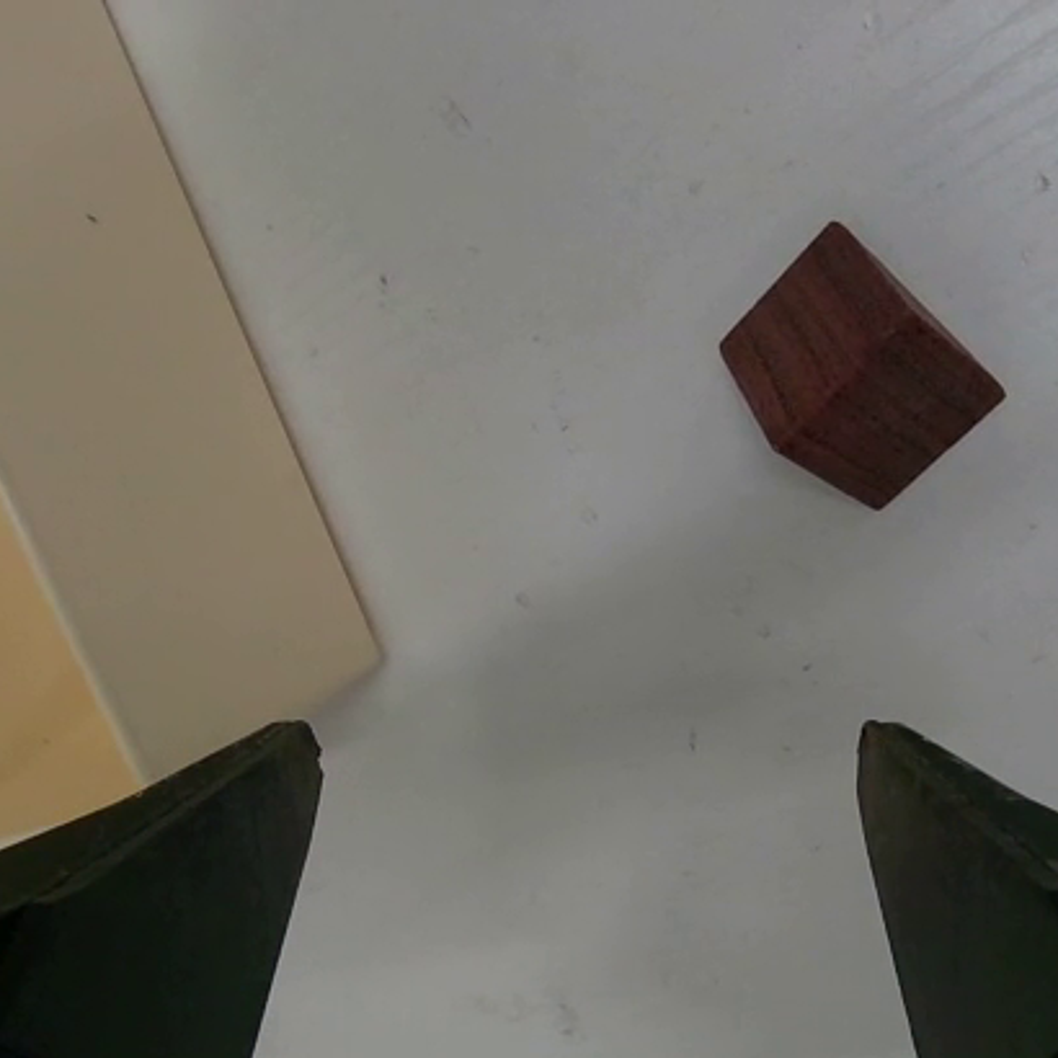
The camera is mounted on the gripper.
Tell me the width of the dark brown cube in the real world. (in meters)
0.039
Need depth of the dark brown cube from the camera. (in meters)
0.157
